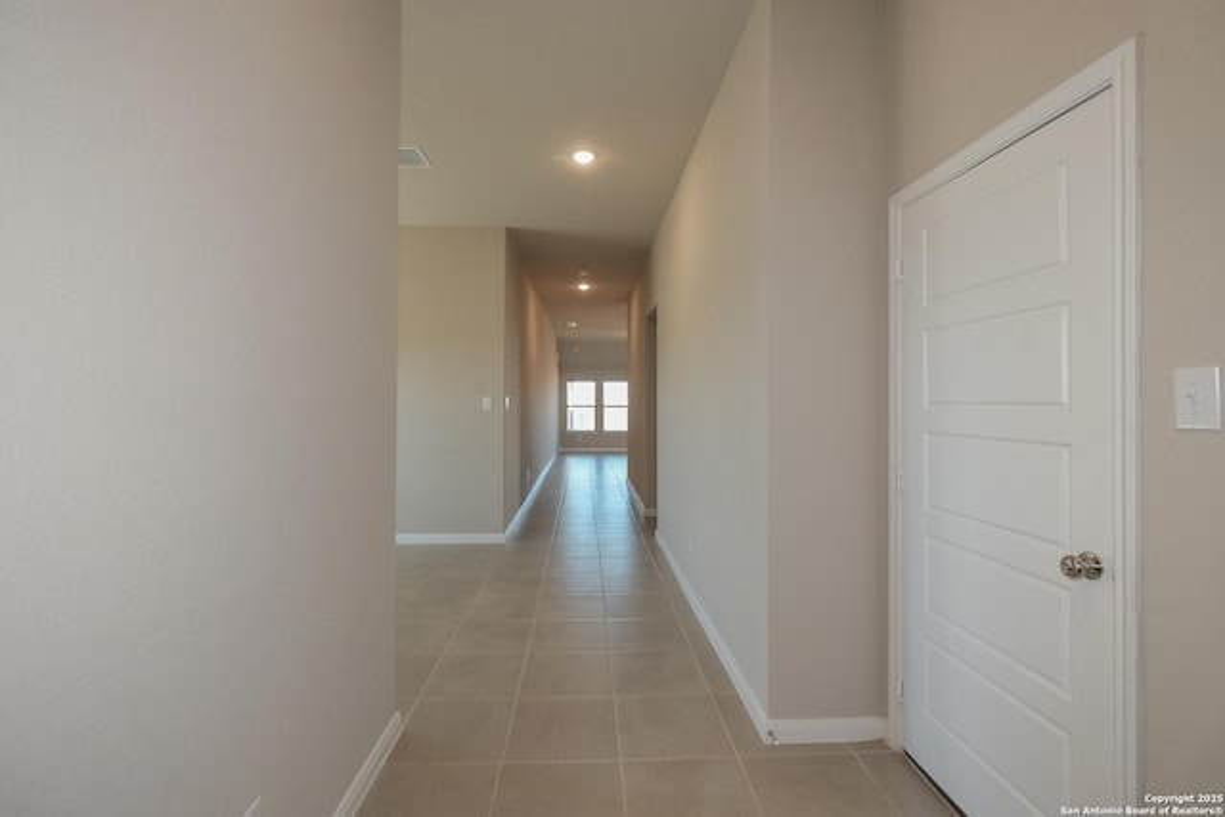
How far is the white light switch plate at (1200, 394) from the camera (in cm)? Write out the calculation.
Opposite edges: (1197, 366), (1197, 430)
Physical size ~ 12.1 cm
Apparent size = 430 - 366 = 64 px
Focal length ~ 570 px
Depth = focal length * physical size / apparent size = 570 * 12.1 / 64 = 107.8 cm
